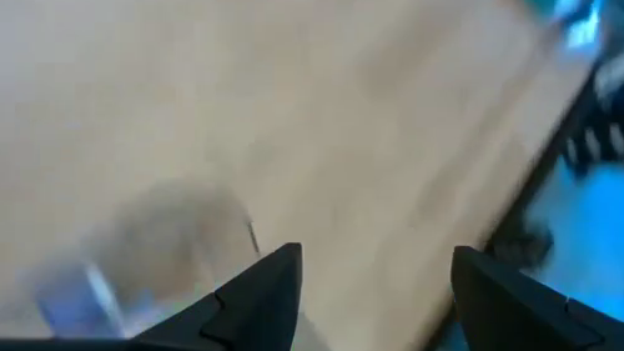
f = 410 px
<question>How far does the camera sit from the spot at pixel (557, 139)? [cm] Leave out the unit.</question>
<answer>50.7</answer>
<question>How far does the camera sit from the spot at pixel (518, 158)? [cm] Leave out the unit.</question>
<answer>46.8</answer>
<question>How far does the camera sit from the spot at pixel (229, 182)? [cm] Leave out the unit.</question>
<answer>31.3</answer>
